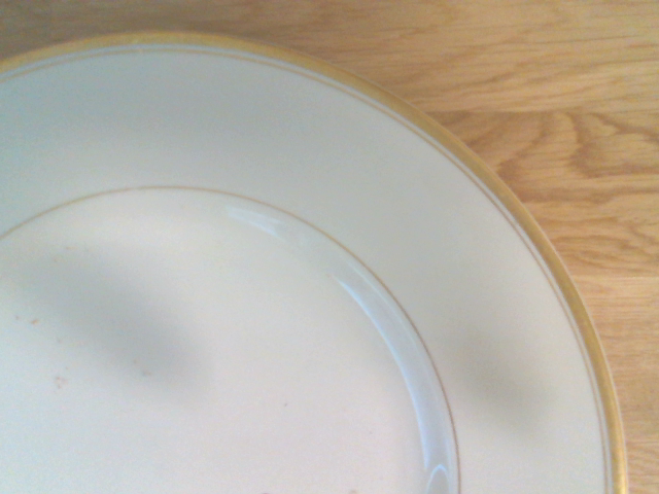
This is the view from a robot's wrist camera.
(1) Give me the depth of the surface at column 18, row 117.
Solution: Approx. 17.5 centimeters
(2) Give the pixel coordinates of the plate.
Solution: column 310, row 310
